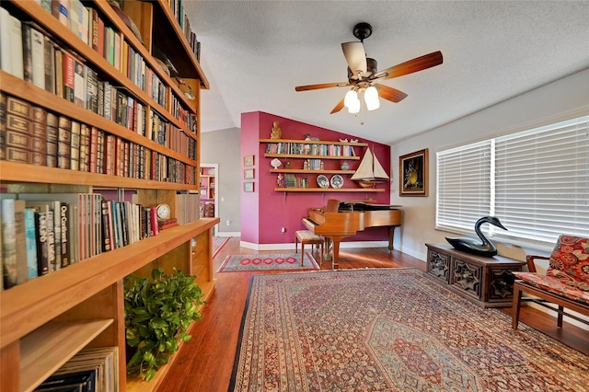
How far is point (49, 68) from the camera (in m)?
0.745
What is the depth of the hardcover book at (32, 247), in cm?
69.9
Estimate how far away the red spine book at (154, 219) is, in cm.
147.5
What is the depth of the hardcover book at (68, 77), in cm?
81.4
